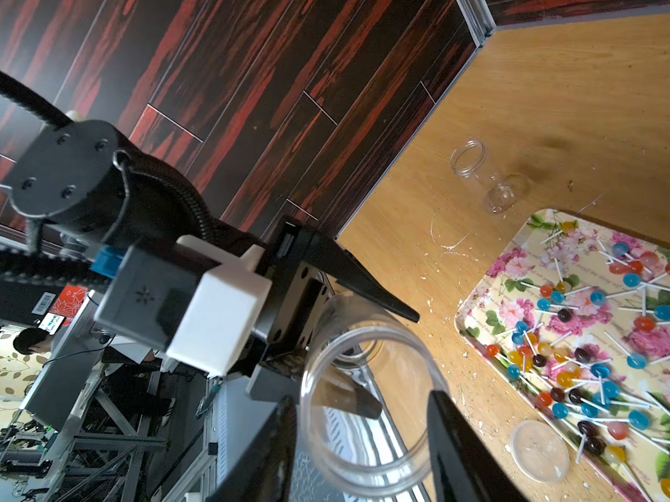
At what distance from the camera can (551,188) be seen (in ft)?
1.31

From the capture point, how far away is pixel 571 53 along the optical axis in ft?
1.54

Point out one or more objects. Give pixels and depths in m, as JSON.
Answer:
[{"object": "candies", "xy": [592, 369], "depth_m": 0.282}]

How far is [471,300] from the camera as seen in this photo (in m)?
0.41

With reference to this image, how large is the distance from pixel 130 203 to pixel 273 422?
0.13 metres

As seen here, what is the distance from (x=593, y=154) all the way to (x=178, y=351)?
0.53 m

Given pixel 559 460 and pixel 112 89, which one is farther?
pixel 112 89

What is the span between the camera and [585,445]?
0.27 metres

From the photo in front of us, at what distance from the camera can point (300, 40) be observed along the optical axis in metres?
0.61

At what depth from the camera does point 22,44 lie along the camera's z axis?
0.51m

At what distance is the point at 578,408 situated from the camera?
284 millimetres

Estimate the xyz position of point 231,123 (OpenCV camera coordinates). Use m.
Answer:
(-0.231, -0.270, 0.653)

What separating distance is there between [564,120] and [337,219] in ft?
1.89

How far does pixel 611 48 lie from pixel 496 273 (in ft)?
1.29

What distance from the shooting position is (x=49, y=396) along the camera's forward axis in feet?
2.51

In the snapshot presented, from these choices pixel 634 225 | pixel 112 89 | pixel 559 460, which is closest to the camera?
pixel 559 460

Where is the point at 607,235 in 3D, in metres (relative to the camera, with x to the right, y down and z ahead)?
(0.335, -0.018, 0.319)
